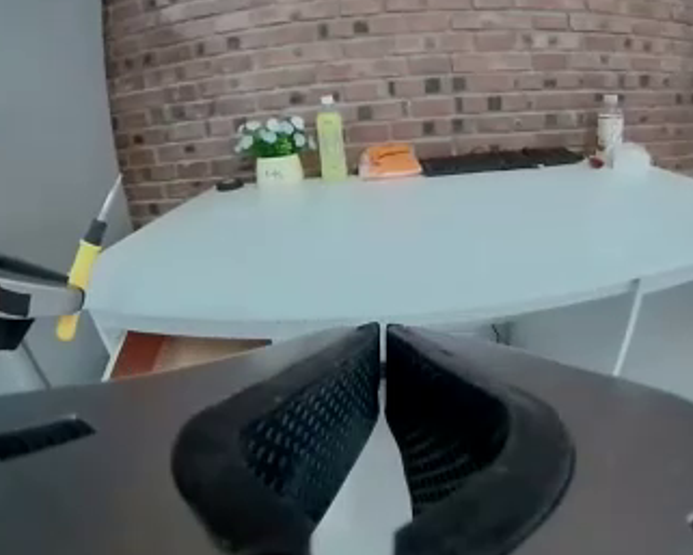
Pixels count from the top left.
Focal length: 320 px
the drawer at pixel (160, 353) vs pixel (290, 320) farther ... The drawer at pixel (160, 353)
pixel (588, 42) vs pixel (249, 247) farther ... Pixel (588, 42)
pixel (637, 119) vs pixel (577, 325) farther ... Pixel (637, 119)
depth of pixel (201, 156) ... 35 in
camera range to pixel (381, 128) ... 32 in
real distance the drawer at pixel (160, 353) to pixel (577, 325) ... 31 in
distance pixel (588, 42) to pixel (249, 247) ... 41 in
